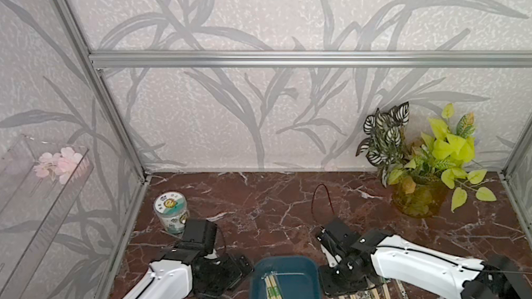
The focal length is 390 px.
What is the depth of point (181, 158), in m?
1.231
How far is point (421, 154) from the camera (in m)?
0.941
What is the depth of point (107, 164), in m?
1.089
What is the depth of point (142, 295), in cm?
52.9
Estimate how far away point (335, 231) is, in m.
0.747
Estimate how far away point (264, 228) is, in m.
1.088
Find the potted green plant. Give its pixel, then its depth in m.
(417, 172), 0.980 m
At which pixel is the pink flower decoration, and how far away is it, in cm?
(66, 163), 77.2 cm
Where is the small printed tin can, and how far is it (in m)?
(170, 207), 1.032 m
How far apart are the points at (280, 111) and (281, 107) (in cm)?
1.2
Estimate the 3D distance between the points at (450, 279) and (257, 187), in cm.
75.7
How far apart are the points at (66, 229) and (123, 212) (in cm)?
27.3
